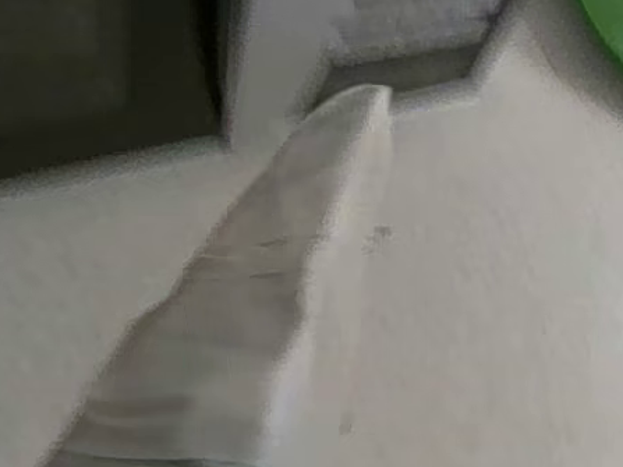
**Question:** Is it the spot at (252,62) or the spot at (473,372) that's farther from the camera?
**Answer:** the spot at (473,372)

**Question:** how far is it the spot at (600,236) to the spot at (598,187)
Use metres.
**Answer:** 0.028 metres

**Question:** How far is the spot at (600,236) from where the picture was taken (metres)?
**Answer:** 0.428 metres

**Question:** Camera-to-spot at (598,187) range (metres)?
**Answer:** 0.440 metres

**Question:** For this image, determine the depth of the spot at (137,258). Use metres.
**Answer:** 0.387 metres

